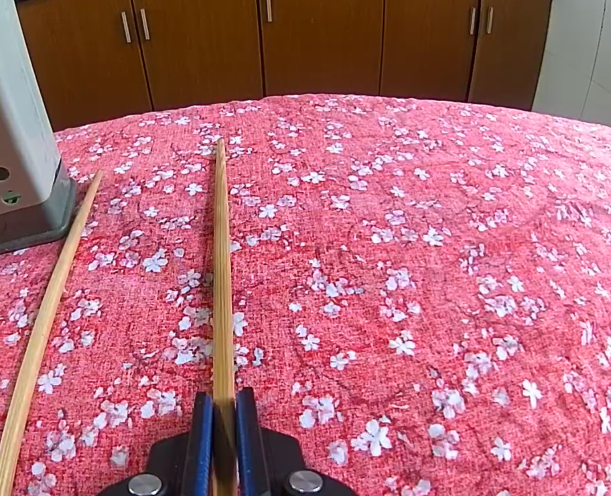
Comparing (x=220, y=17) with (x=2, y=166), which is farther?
(x=220, y=17)

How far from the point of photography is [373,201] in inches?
8.42

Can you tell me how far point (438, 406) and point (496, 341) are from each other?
0.041 meters

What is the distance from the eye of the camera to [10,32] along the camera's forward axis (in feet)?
0.426

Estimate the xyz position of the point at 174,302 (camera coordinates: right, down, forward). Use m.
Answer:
(-0.051, 0.021, 0.155)

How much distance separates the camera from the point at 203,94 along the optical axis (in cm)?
129.5

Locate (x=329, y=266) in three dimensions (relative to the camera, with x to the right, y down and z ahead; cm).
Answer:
(1.0, 0.8, 17.6)

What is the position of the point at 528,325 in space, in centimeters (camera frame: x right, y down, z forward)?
(9.8, 2.9, 15.6)

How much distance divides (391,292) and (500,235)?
0.082 m

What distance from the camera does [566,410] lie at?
4.95 inches

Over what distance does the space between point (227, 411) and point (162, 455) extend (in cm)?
3.9

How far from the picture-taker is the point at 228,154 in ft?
0.795

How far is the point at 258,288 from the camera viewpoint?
16.3 centimetres

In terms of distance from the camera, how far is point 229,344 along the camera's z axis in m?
0.139

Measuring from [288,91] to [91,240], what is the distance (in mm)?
1296

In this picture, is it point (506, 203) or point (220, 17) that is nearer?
point (506, 203)

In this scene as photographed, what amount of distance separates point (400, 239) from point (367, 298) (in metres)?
0.043

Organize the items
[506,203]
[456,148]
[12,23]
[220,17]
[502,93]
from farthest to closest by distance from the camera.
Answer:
[502,93], [220,17], [456,148], [506,203], [12,23]

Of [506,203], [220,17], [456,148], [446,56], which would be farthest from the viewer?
[446,56]

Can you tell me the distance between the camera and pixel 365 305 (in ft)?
0.528

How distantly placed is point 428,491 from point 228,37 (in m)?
1.334

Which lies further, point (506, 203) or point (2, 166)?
point (506, 203)

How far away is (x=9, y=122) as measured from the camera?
13.7cm
